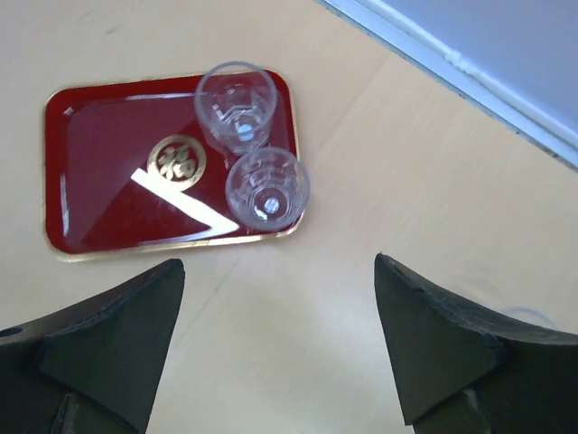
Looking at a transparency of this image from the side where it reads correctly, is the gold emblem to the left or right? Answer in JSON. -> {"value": "left"}
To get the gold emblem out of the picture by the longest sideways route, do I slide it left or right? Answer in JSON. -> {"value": "right"}
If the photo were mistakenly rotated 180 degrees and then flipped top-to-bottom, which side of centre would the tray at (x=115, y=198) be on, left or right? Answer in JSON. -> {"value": "right"}
